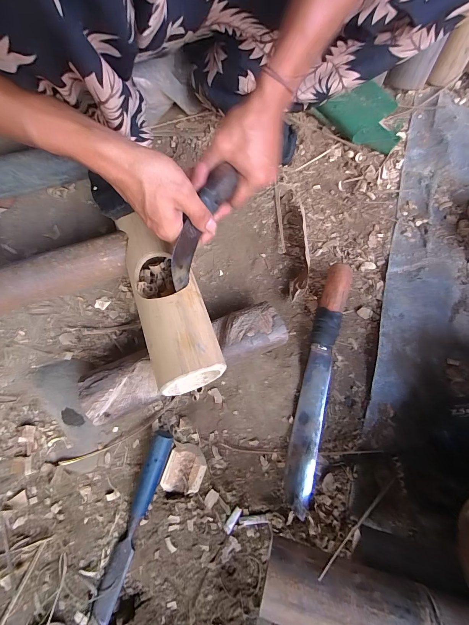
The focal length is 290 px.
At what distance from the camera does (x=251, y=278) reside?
0.487m

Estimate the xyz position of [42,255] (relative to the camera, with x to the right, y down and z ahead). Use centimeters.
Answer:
(-24.3, -7.2, 36.6)

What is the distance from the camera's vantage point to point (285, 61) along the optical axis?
281mm

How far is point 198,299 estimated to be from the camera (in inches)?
13.59

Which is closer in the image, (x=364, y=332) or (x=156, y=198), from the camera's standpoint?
(x=156, y=198)

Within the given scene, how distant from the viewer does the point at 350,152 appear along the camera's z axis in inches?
22.07

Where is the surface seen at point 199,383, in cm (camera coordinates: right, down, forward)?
(-4.4, 8.7, 35.7)

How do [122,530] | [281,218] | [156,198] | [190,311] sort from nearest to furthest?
[156,198]
[190,311]
[122,530]
[281,218]

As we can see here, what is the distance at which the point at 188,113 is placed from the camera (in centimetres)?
58.8

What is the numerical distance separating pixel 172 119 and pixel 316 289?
1.507 ft

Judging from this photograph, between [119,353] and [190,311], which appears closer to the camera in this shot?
[190,311]

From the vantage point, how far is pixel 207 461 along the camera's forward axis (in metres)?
0.388

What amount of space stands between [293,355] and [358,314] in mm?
127

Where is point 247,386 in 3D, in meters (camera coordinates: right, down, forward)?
(0.018, 0.104, 0.408)

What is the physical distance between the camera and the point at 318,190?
1.805 ft

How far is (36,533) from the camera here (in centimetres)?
36.2

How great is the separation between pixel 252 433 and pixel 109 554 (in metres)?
0.227

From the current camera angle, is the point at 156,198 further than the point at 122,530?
No

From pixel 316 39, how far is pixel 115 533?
1.930 feet

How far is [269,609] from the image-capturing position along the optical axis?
237mm

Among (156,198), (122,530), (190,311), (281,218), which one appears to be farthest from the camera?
(281,218)

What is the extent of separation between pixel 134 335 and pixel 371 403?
355 mm

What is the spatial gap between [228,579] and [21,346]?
1.378ft
